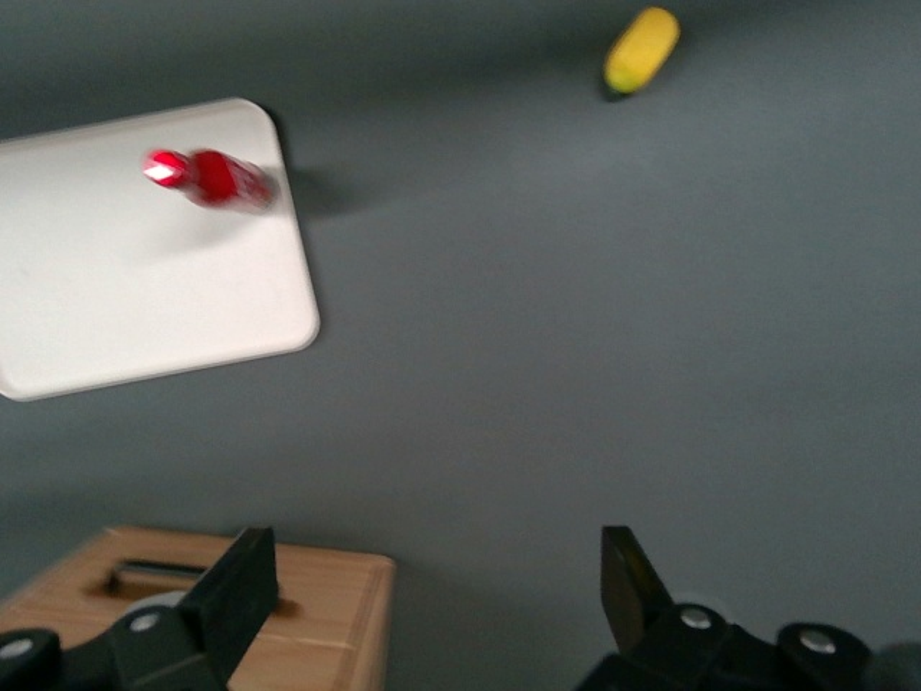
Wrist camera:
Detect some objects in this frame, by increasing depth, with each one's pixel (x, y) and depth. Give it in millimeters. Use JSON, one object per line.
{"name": "red bottle", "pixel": [207, 177], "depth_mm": 446}
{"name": "wooden box", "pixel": [328, 629], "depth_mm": 489}
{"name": "yellow corn", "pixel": [641, 51], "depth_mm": 514}
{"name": "white tray", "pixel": [108, 275], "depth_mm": 595}

